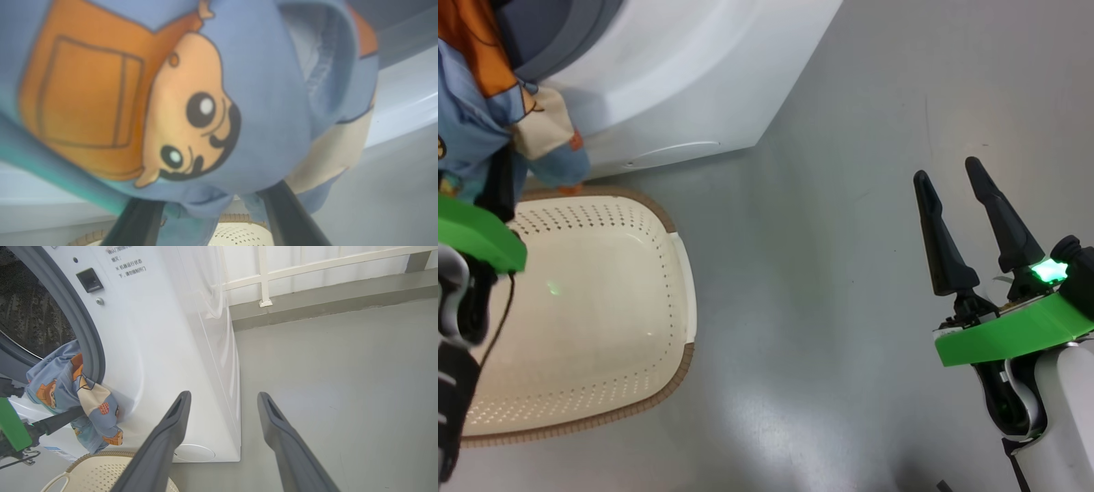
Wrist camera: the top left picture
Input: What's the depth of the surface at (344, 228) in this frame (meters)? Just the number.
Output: 0.351
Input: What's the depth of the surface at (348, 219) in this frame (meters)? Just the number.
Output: 0.360
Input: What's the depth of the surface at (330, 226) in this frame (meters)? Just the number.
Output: 0.350
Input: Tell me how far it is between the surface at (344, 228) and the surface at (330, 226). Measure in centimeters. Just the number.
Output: 3.3
